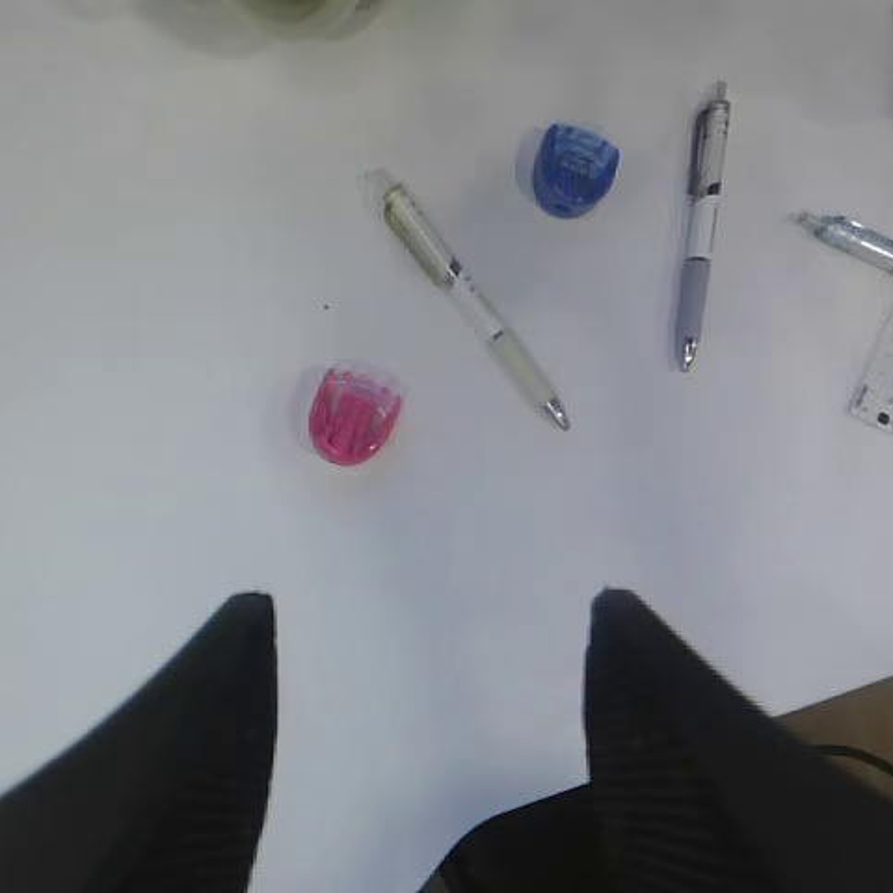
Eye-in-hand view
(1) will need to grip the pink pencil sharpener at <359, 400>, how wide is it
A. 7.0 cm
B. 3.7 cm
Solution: B
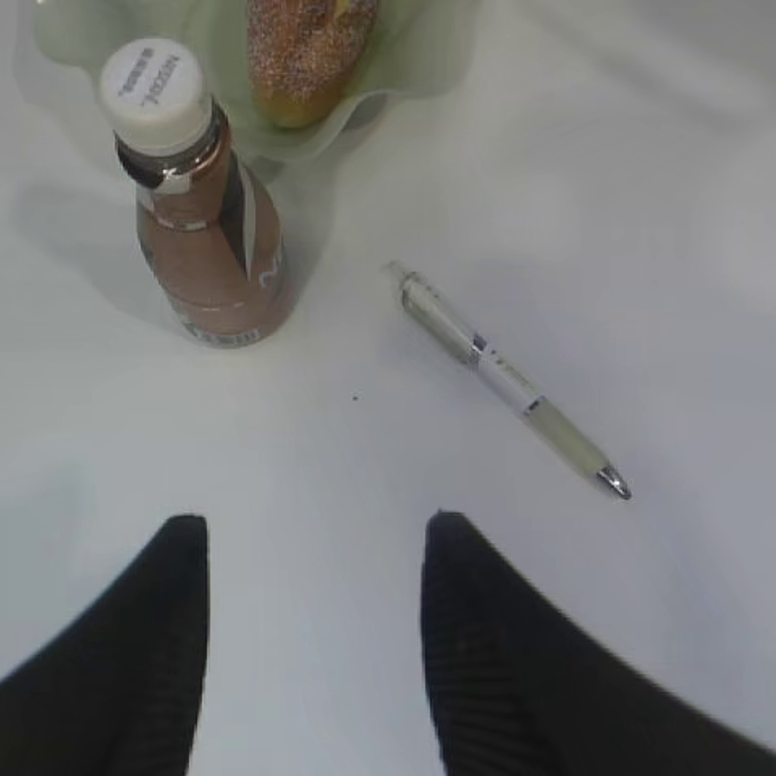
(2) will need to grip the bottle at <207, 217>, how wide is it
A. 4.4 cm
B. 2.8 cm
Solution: A
